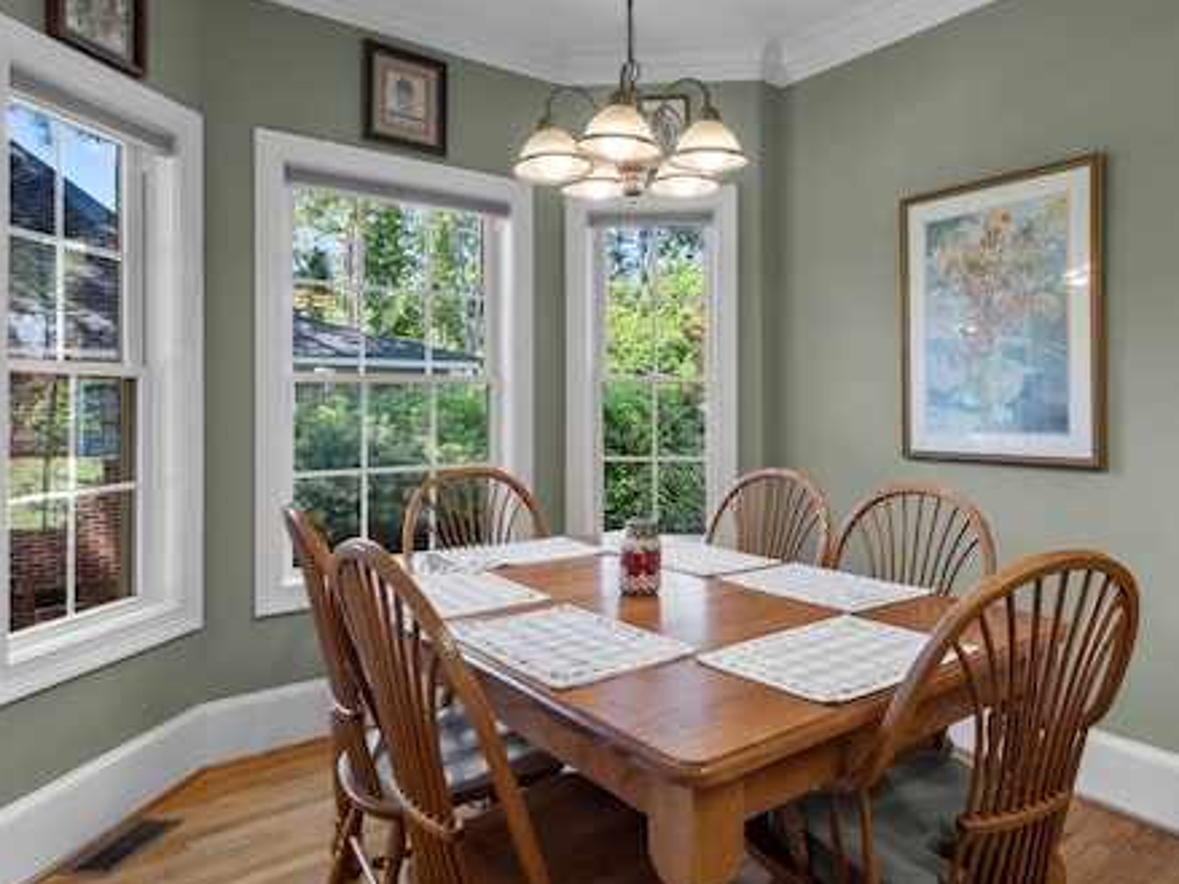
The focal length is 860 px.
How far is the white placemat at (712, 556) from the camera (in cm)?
241.2
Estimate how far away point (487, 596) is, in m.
2.027
